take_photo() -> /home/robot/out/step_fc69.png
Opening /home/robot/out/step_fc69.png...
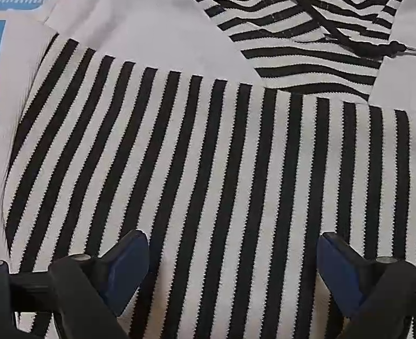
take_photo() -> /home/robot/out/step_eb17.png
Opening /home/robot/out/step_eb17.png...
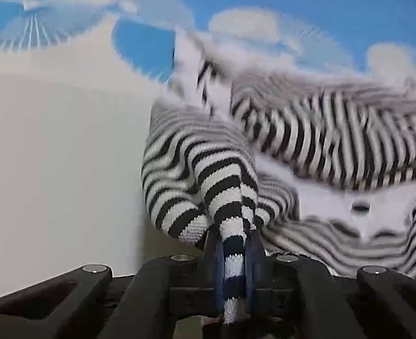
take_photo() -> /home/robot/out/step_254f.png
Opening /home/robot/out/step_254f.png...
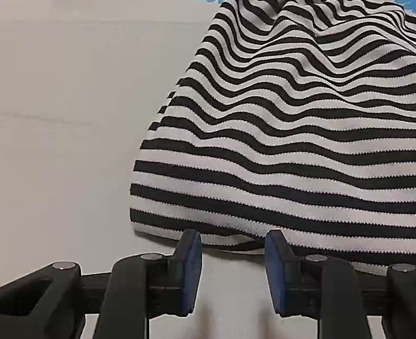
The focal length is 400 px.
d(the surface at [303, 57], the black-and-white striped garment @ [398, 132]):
4 inches
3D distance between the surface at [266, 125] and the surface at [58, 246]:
6 inches
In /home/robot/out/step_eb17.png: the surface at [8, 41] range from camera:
21 inches
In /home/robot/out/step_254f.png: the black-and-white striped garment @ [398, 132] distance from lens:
9 inches
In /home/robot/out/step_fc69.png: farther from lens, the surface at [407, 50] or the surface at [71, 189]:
the surface at [407, 50]
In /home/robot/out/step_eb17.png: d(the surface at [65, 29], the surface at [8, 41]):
4 inches
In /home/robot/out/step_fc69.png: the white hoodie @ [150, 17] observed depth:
11 inches
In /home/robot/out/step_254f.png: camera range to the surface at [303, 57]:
11 inches
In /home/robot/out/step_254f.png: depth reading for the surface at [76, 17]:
16 inches
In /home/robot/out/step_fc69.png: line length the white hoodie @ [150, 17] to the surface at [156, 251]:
7 inches
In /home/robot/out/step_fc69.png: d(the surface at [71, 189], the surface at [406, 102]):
9 inches
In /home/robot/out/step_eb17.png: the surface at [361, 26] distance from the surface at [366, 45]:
4 inches
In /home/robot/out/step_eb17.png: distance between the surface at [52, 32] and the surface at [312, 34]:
19 inches
